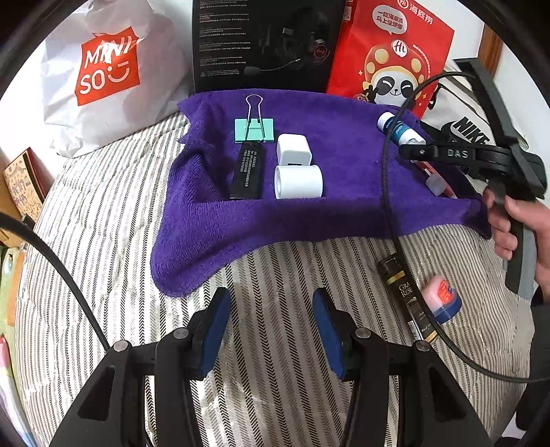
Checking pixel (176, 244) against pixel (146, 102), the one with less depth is pixel (176, 244).
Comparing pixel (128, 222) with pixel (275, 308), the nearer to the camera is pixel (275, 308).
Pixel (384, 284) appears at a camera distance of fourteen centimetres.
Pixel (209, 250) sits twelve centimetres from the camera.
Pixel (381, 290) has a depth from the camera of fourteen centimetres.
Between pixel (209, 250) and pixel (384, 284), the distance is thirteen centimetres.
